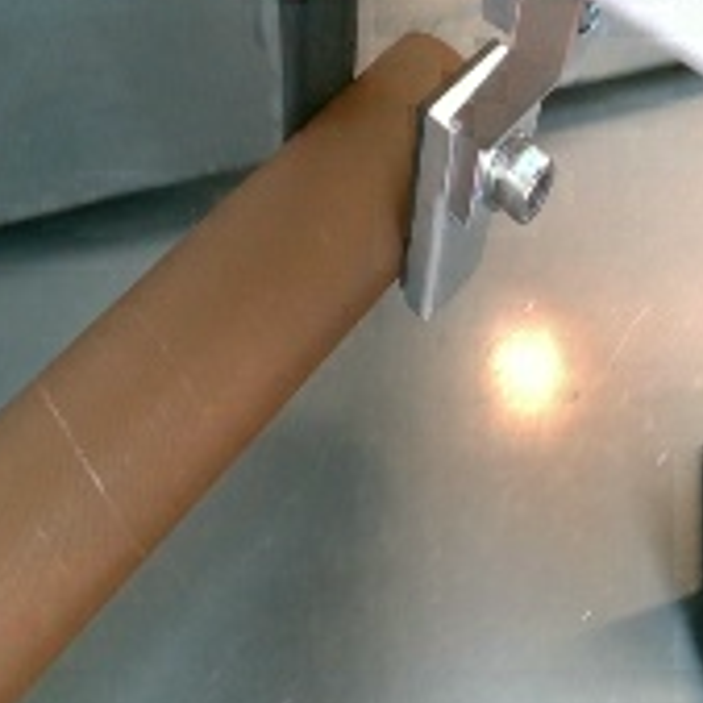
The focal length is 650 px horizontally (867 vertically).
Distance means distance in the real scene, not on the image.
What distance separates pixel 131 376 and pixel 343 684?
0.083 metres

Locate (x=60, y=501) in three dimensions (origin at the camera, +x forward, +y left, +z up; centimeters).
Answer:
(11.4, 5.2, -2.0)

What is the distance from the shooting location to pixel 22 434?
0.385ft

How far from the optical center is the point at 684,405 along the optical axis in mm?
198

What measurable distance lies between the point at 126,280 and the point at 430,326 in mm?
102

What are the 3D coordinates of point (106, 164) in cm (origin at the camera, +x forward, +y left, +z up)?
(21.7, 8.3, 4.8)

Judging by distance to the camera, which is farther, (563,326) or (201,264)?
(563,326)

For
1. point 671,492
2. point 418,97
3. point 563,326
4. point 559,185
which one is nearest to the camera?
point 418,97

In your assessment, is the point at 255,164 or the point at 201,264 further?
the point at 255,164

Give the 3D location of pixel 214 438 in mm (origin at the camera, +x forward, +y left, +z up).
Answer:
(129, 27, -13)

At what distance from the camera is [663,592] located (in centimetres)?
17.5

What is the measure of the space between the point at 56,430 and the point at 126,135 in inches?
4.78

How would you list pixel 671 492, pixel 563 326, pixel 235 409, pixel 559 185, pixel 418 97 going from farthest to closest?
1. pixel 559 185
2. pixel 563 326
3. pixel 671 492
4. pixel 418 97
5. pixel 235 409

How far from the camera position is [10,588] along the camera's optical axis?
0.110 m

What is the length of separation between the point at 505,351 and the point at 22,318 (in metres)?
0.157

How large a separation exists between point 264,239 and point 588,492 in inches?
4.30

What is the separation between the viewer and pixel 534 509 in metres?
0.184

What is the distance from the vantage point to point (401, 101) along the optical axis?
0.508ft

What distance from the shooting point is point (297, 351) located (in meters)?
0.140

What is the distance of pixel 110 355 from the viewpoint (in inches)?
4.91

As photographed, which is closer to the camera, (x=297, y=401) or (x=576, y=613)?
(x=576, y=613)

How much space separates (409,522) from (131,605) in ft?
0.254

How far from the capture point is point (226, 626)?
170mm
